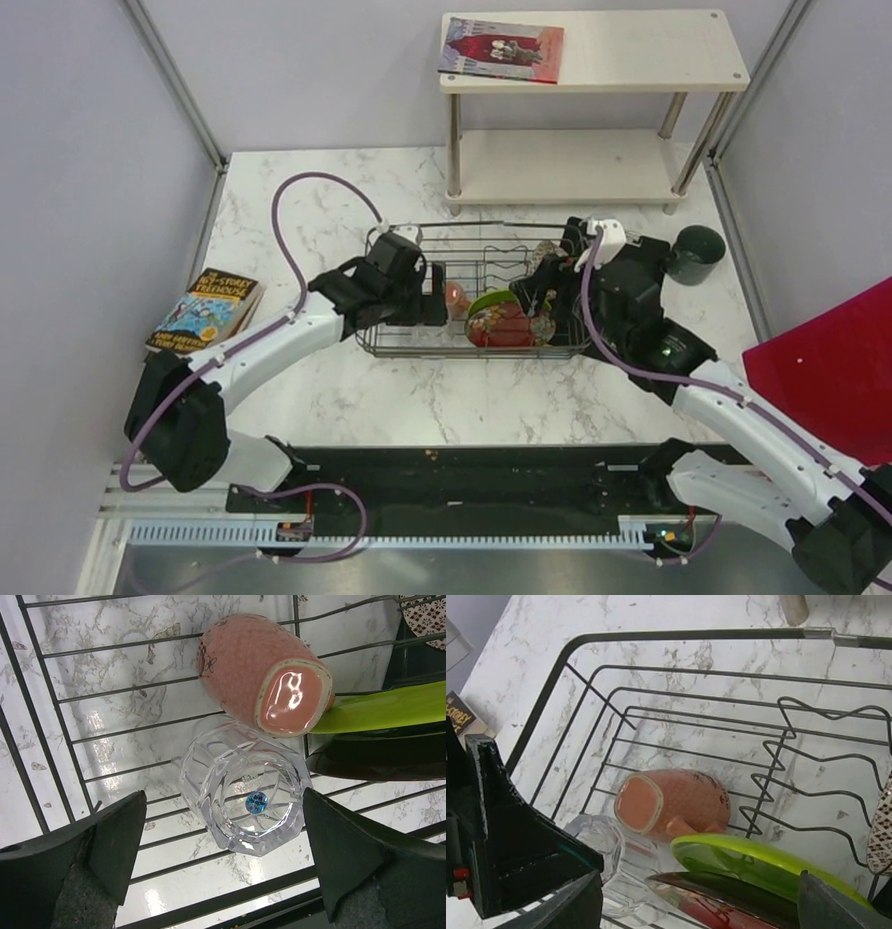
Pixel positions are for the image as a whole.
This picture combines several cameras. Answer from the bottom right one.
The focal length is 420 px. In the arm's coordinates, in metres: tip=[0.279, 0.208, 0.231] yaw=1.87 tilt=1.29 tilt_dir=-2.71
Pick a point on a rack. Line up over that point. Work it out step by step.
Rack: pixel (696, 635)
Spot straight below the gripper: (762, 920)
Offset right in the picture ≈ -0.046 m
Offset up in the picture ≈ 0.234 m
Picture right, in the arm's axes = (cos(yaw), sin(yaw)) = (cos(1.87), sin(1.87)) = (-0.295, 0.956)
Picture up, in the arm's axes = (-sin(yaw), cos(yaw)) = (-0.956, -0.295)
Move = offset right × picture right + offset up × picture up = -0.046 × (-0.295, 0.956) + 0.234 × (-0.956, -0.295) = (-0.210, -0.113) m
Target = tip + move = (0.279, 0.208) + (-0.210, -0.113) = (0.069, 0.095) m
Distance to move = √((-0.210)² + (-0.113)²) = 0.238 m
Lined up before the move (within 0.02 m)? 0.238 ≥ 0.02, so no
